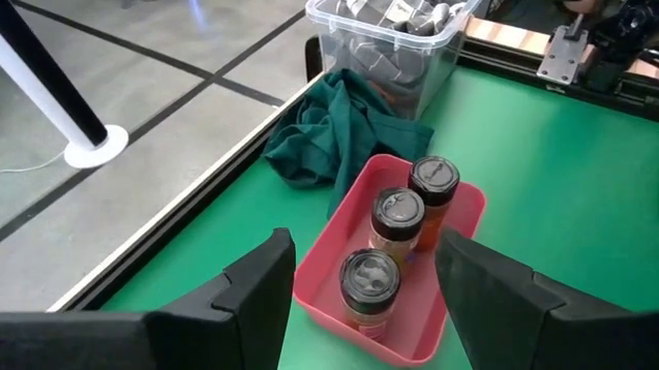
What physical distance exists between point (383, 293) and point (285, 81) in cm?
203.5

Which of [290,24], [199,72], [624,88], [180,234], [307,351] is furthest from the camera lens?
[290,24]

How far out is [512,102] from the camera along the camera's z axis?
52.4cm

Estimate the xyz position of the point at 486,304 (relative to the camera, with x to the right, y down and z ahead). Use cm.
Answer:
(3.6, 2.7, 7.5)

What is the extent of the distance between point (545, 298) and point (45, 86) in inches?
72.80

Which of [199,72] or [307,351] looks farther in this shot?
[199,72]

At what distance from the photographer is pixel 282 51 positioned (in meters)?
2.342

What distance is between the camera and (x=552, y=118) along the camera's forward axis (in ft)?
1.631

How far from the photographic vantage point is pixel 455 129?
0.491 meters

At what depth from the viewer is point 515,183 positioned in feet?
1.388

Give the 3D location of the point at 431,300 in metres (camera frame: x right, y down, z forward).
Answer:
(0.102, 0.116, 0.332)

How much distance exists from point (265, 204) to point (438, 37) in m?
0.277

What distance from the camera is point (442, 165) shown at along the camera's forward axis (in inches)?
11.94

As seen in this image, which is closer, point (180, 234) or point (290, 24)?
point (180, 234)

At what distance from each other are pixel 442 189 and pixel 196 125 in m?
1.816

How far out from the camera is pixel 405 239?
27.7cm

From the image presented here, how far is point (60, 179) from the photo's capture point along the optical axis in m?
1.647
